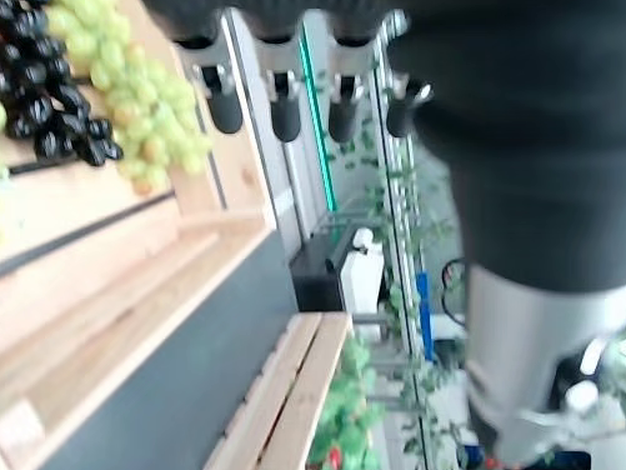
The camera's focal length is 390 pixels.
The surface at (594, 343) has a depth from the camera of 6.4 cm.
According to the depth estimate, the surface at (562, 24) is 4.1 cm from the camera.
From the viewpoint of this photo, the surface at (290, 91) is 16.5 cm away.
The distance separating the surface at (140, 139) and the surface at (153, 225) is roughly 7.5 cm.
